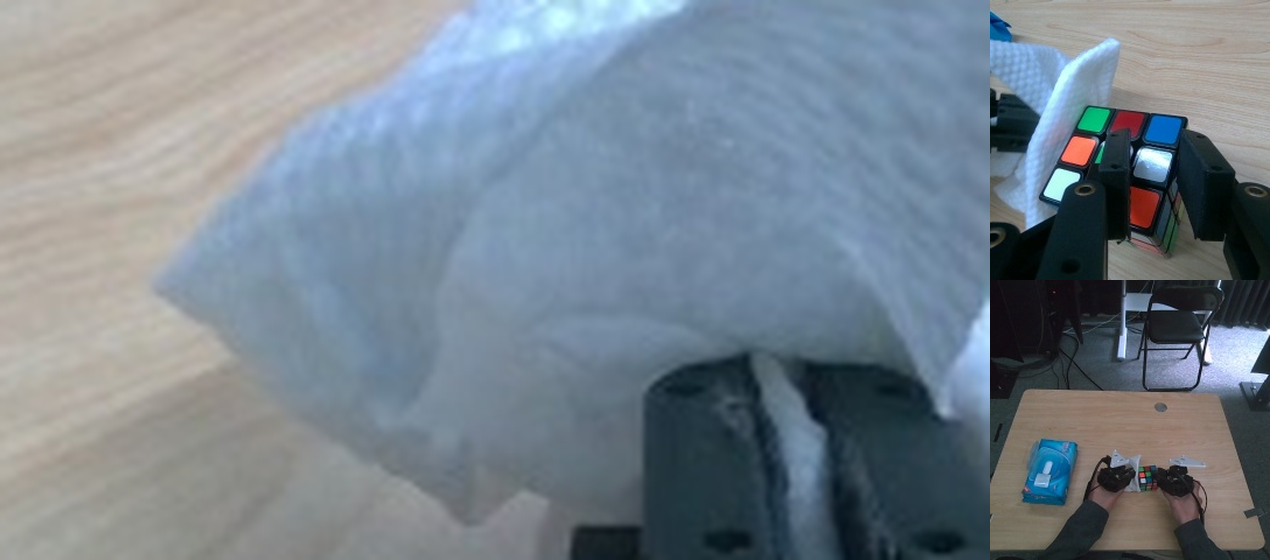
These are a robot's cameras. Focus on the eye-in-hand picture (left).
Find the distance between the white wipe at (x=656, y=214) and the camera. Measure in cm. Leave out the unit.
=> 8.6
Find the distance between point (x=931, y=557) and the camera. Measure in cm. Leave out the unit.
=> 6.6
Find the distance between point (x=534, y=164) and the camera. Measure in cm. Leave out the unit.
=> 8.8
Find the distance between point (x=483, y=126) and the camera. Measure in cm. Leave out the unit.
=> 8.8
Find the distance between point (x=305, y=48) and the camera. Measure in cm. Leave out the unit.
=> 20.2
Find the distance between point (x=114, y=238) and the camera. Measure in cm. Leave out the unit.
=> 17.5
